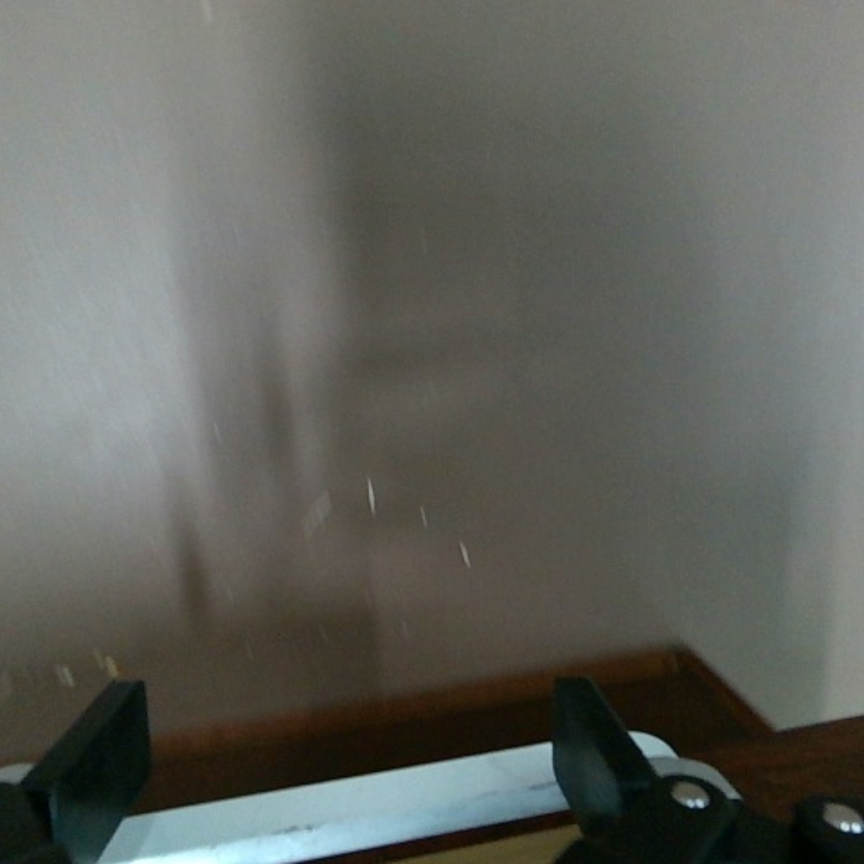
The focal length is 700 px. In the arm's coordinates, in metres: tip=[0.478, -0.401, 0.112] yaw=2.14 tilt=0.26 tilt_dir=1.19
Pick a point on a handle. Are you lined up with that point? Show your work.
Handle: pixel (393, 803)
Going straight down, the gripper lands at: (323, 506)
Gap right in the picture ≈ 0.008 m
Gap up in the picture ≈ -0.028 m
Picture right, in the arm's axes = (cos(yaw), sin(yaw)) = (cos(2.14), sin(2.14)) = (-0.539, 0.842)
Picture up, in the arm's axes = (-sin(yaw), cos(yaw)) = (-0.842, -0.539)
Move = gap right · picture right + gap up · picture up = 0.008 · (-0.539, 0.842) + (-0.028) · (-0.842, -0.539) = (0.019, 0.022) m
New position = tip + move = (0.478, -0.401) + (0.019, 0.022) = (0.497, -0.379) m
Distance to move = √(0.019² + 0.022²) = 0.029 m
Lined up (within 0.02 m)? 0.029 ≥ 0.02, so no
